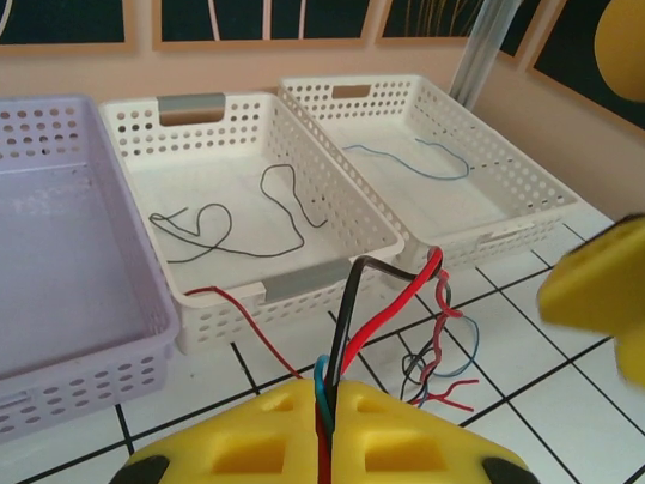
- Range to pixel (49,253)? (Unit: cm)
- approximately 43.2 cm
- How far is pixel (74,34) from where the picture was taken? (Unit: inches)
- approximately 20.0 in
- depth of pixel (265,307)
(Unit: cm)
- approximately 38.1 cm
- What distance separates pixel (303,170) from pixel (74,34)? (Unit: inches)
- approximately 11.5 in
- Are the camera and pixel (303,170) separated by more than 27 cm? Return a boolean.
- true
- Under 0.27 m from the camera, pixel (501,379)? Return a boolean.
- false
